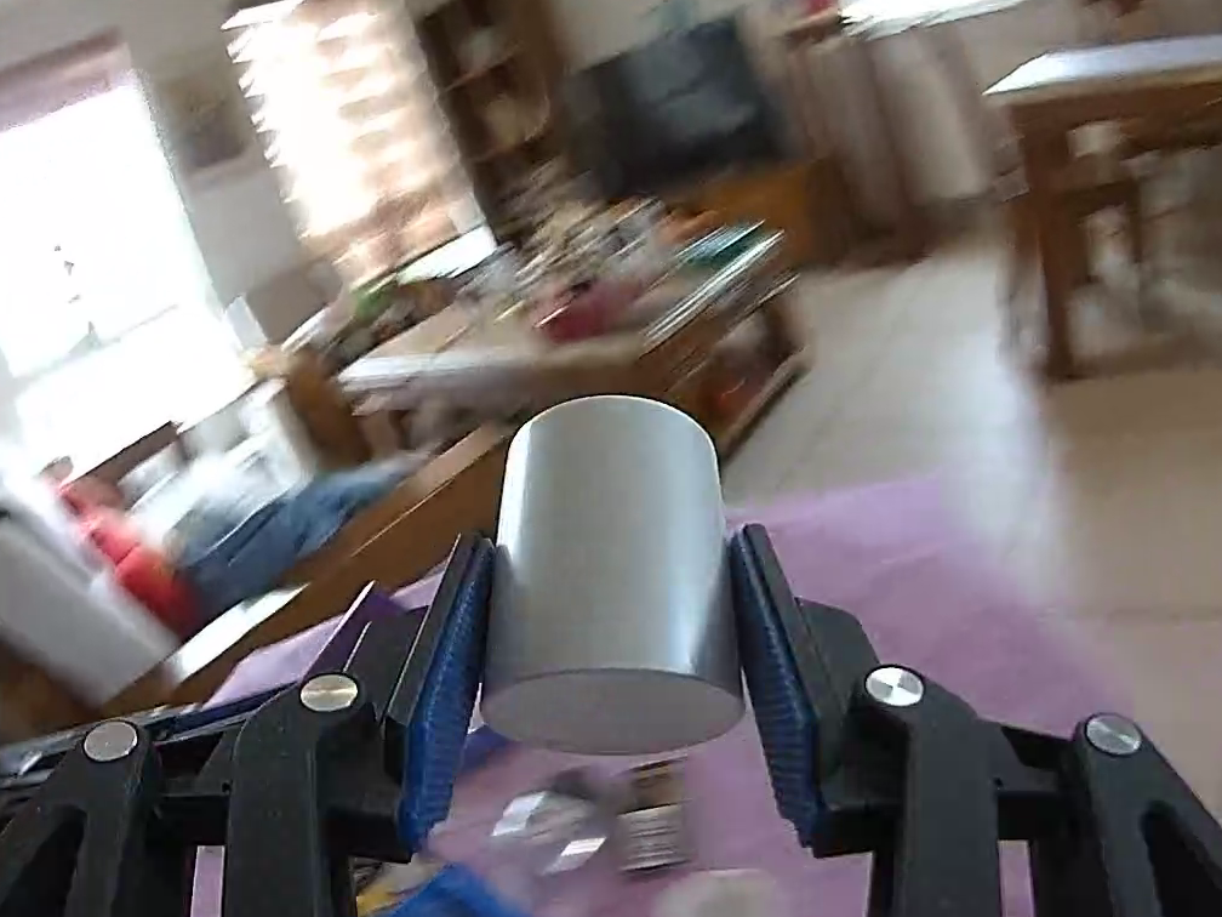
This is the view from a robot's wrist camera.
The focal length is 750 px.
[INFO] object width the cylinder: 3.4 centimeters
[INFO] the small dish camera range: 22.2 centimeters
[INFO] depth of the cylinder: 10.1 centimeters
